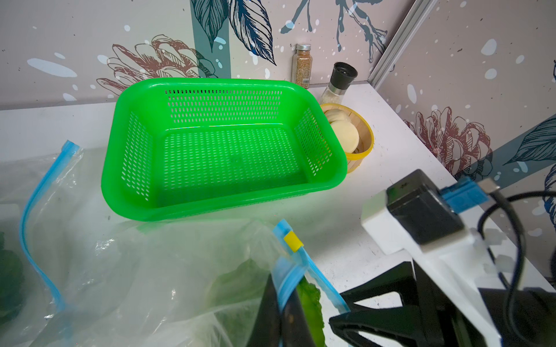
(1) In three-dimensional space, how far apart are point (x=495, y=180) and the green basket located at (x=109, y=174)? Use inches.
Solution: 34.4
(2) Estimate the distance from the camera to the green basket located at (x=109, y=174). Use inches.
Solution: 10.0
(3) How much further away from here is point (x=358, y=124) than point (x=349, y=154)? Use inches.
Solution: 3.2
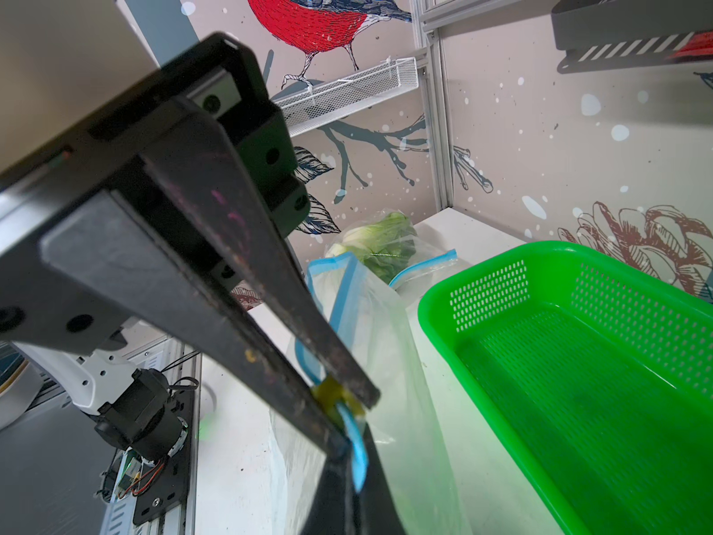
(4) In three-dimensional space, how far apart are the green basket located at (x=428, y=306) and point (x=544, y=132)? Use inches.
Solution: 15.8
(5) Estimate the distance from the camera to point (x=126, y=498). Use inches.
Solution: 17.2
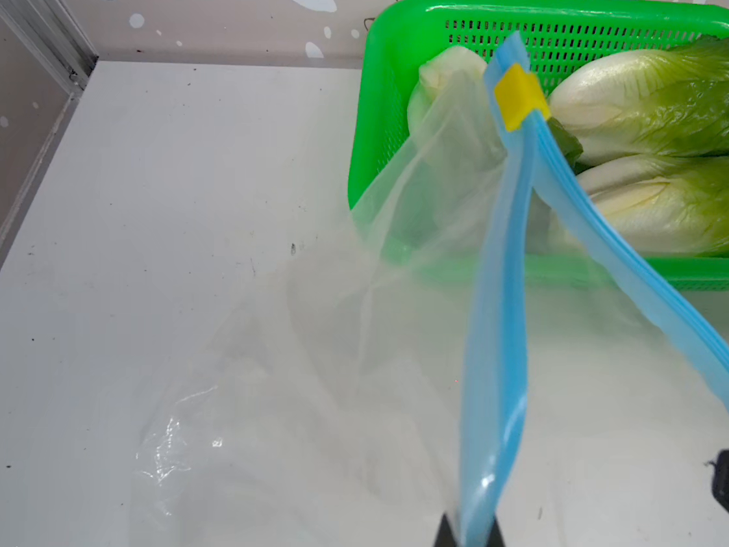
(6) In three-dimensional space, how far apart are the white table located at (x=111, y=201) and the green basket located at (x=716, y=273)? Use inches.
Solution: 19.8
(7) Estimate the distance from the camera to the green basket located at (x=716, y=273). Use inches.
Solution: 9.5
